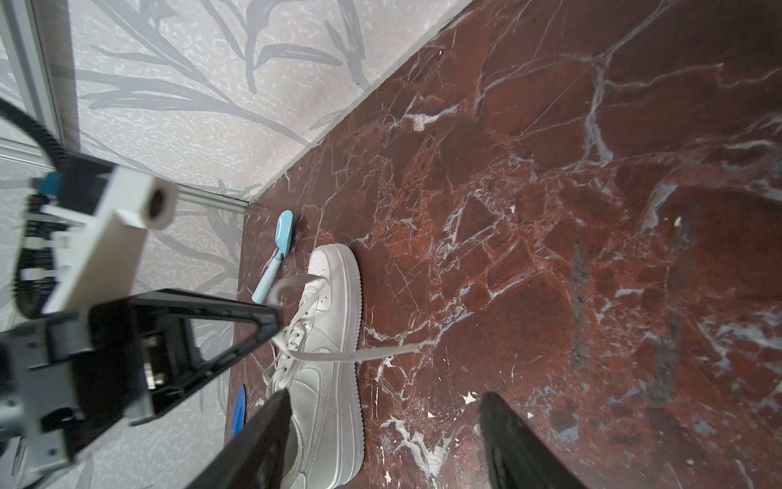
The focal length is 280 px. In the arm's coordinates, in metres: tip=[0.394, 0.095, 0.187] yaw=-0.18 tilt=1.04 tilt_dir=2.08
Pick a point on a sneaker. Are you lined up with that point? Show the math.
Sneaker: at (313, 365)
Where the gripper would land, going straight down: (548, 359)
Offset right in the image ~ -0.229 m
Offset up in the image ~ -0.017 m
Image right, in the arm's axes = (cos(yaw), sin(yaw)) = (cos(-0.18), sin(-0.18)) = (0.984, -0.179)
Image up, in the arm's axes = (-sin(yaw), cos(yaw)) = (0.179, 0.984)
Move = offset right * image right + offset up * image up = -0.229 * (0.984, -0.179) + (-0.017) * (0.179, 0.984) = (-0.228, 0.024) m
New position = tip + move = (0.394, 0.095) + (-0.228, 0.024) = (0.166, 0.119) m
Distance to move = sqrt((-0.228)**2 + 0.024**2) = 0.229 m
Lined up (within 0.02 m)? 0.229 >= 0.02, so no
